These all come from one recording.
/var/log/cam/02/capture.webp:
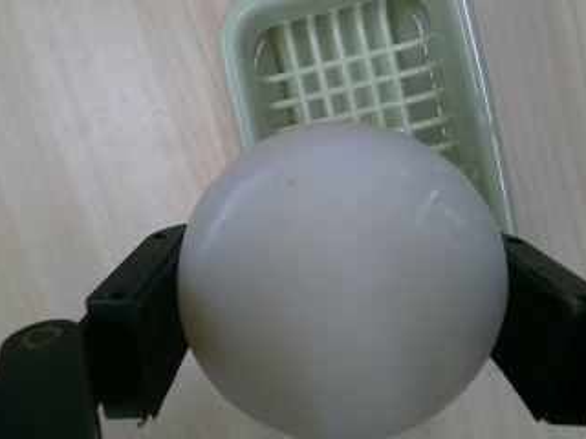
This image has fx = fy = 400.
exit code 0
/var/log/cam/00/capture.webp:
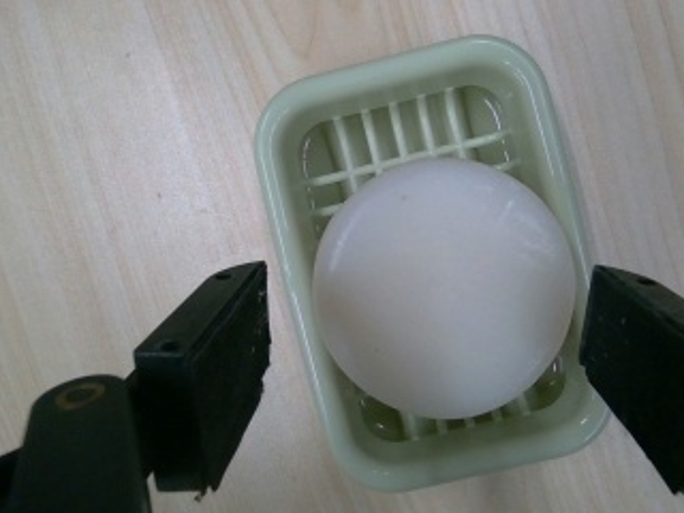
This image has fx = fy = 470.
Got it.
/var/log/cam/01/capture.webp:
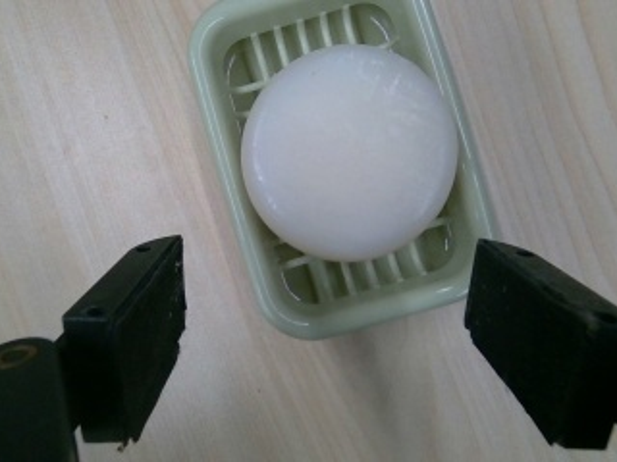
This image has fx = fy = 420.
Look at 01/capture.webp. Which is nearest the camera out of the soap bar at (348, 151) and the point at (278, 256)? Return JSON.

{"result": "soap bar at (348, 151)"}

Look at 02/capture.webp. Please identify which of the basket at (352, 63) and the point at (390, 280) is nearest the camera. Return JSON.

{"result": "point at (390, 280)"}

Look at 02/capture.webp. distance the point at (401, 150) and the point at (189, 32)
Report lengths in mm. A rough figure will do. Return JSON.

{"result_mm": 126}

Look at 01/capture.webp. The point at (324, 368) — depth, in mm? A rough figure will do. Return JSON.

{"result_mm": 176}

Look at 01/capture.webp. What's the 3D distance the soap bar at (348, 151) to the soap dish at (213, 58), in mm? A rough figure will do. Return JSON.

{"result_mm": 62}

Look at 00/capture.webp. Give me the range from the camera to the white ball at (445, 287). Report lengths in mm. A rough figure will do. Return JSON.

{"result_mm": 109}

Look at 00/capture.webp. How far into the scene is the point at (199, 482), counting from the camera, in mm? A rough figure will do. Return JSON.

{"result_mm": 72}

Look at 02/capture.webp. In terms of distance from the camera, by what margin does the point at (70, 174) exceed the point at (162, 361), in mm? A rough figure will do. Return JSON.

{"result_mm": 92}

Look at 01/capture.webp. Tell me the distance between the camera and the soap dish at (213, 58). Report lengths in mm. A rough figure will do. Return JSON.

{"result_mm": 145}

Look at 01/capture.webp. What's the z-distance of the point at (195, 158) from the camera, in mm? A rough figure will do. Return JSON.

{"result_mm": 174}

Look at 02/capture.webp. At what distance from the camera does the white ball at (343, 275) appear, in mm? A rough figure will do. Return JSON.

{"result_mm": 70}

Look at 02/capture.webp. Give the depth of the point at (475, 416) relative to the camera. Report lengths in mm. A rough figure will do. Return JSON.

{"result_mm": 174}

